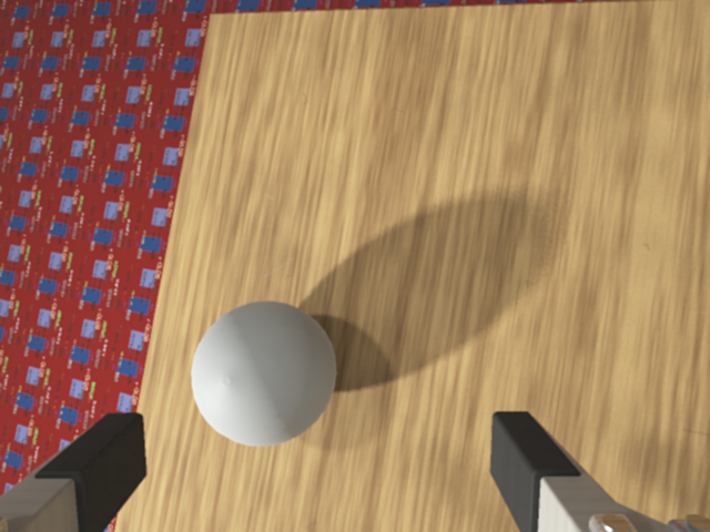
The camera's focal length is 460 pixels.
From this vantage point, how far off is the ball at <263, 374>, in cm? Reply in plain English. It's about 18.7 centimeters away.
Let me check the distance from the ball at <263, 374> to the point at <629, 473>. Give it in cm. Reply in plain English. roughly 16.3 centimeters
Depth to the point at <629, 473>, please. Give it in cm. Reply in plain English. Roughly 20.0 centimeters from the viewpoint.
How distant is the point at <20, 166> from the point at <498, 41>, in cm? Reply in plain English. Best guess: 167.2 centimeters.
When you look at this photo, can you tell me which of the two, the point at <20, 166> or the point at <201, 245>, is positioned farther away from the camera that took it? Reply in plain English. The point at <20, 166> is farther.
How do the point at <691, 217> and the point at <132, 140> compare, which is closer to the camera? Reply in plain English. The closer one is the point at <691, 217>.
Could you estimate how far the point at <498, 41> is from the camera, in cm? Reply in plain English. Looks like 23.4 centimeters.
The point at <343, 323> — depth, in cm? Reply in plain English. Somewhere near 24.5 centimeters.
